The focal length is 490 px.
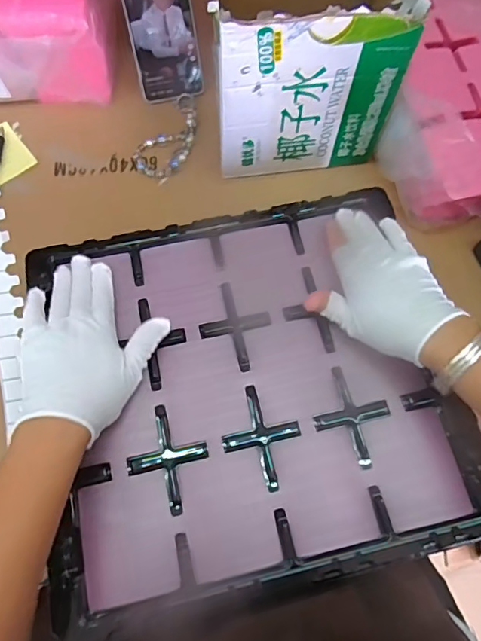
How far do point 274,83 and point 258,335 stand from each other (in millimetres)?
239

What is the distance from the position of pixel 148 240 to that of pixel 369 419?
0.888ft

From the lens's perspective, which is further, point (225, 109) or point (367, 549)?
point (225, 109)

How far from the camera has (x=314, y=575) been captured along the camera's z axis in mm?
394

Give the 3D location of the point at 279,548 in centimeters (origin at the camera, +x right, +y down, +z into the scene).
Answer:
(3.1, 18.3, 40.8)

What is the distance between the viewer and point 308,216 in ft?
1.663

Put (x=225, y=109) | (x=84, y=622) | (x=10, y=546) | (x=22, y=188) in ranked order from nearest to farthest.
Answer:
(x=10, y=546) < (x=84, y=622) < (x=225, y=109) < (x=22, y=188)

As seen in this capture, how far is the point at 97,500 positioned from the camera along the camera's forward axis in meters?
0.417

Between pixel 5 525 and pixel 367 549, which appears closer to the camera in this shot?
pixel 5 525

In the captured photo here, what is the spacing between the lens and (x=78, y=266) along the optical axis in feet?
1.569

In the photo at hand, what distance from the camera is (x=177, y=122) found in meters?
0.601

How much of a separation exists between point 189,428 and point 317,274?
7.62 inches

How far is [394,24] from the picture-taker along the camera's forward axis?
40.7 cm

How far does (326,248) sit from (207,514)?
271mm

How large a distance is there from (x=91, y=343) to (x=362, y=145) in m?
0.372

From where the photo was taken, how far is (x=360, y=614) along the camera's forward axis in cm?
35.6

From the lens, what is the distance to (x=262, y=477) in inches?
16.81

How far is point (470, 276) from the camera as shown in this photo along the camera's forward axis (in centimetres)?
56.1

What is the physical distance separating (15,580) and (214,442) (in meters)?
0.173

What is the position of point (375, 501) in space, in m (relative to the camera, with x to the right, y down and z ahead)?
(0.113, 0.151, 0.422)

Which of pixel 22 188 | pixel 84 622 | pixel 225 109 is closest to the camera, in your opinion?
pixel 84 622

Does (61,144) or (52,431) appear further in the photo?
(61,144)

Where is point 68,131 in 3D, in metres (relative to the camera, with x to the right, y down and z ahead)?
(-0.212, -0.235, 0.600)
